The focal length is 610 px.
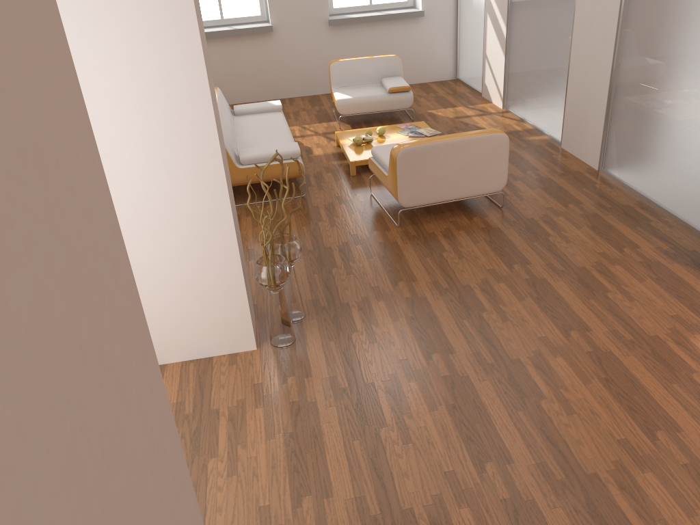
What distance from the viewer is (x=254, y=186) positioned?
5763 millimetres

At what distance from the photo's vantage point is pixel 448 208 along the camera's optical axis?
197 inches

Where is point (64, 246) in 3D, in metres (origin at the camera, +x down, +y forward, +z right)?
(-0.02, 0.60, -0.28)

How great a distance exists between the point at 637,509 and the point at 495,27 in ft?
20.4

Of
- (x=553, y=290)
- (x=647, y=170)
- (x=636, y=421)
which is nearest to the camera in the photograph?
(x=636, y=421)

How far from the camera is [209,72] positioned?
291 centimetres

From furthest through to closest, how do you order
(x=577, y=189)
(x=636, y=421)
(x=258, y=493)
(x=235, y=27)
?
(x=235, y=27), (x=577, y=189), (x=636, y=421), (x=258, y=493)

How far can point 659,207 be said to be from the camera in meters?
4.71

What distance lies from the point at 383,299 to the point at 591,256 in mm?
1504

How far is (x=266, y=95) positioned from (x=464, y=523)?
7.32 metres

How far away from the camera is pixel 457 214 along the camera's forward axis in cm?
490

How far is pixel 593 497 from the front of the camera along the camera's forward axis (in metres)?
2.45

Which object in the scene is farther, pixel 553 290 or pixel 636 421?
pixel 553 290

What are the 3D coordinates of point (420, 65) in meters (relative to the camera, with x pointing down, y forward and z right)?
(-2.86, 8.84, 1.02)

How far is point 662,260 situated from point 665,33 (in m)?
1.68

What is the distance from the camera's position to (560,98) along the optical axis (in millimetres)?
6024

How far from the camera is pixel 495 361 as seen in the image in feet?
10.7

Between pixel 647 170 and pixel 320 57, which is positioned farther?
pixel 320 57

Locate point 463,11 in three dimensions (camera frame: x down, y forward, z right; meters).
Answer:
(-3.44, 8.33, 1.56)

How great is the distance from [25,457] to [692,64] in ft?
15.6

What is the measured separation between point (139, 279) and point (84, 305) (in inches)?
105

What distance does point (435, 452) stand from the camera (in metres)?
2.73
